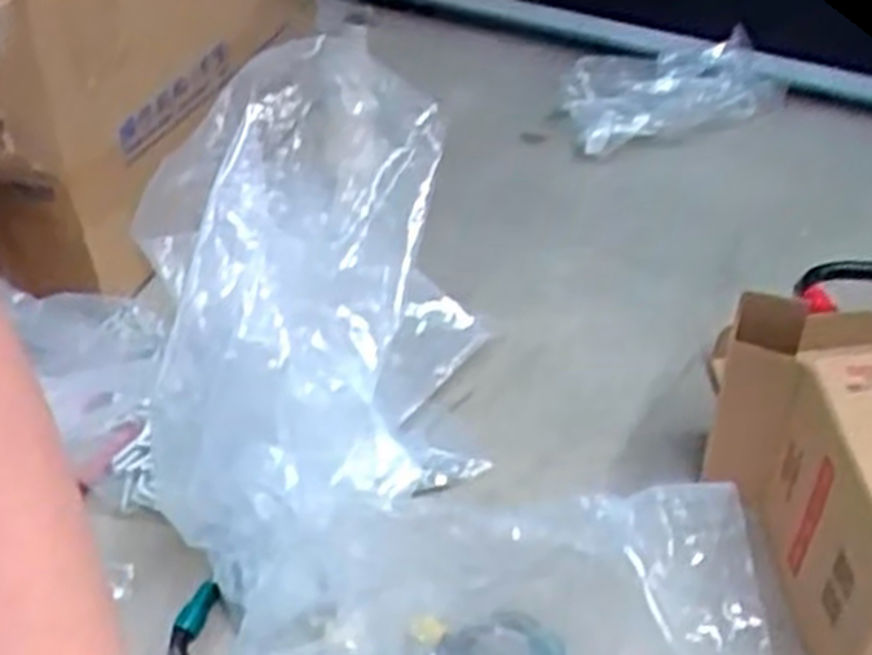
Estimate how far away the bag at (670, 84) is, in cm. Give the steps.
Edges: (563, 112), (757, 63)
Real size: about 14.4 cm
Size in pixels = sqrt((757 - 563)^2 + (112 - 63)^2) = 200 px
Focal length: about 1150 px
Distance = focal length * real size / size in pixels = 1150 * 14.4 / 200 = 82.8 cm
